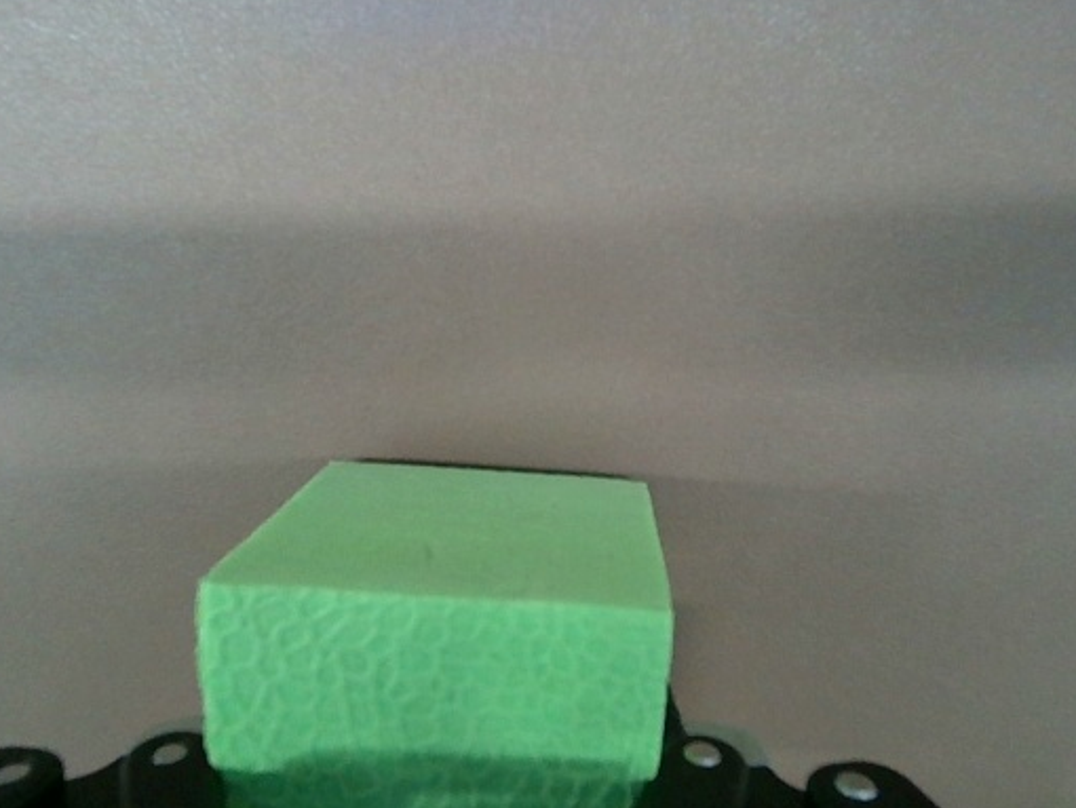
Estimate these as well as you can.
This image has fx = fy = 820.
Input: To grasp the green block at (416, 612), what opening width is needed?
Output: 6.2 cm
